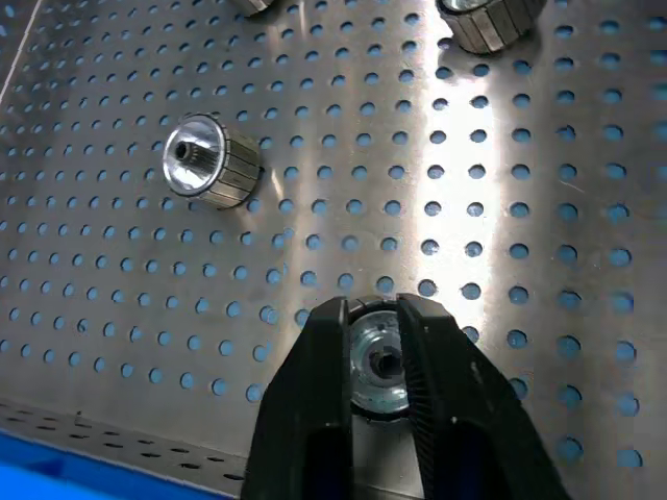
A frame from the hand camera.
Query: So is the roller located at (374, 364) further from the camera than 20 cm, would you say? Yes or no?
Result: No.
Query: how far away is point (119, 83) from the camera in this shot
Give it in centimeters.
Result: Approximately 23.2 cm.
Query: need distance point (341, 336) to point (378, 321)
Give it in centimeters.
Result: Approximately 5.7 cm.
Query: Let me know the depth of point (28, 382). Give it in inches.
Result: Approximately 7.8 in.
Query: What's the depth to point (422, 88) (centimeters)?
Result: Approximately 17.2 cm.
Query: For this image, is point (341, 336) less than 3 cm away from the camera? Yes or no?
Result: No.
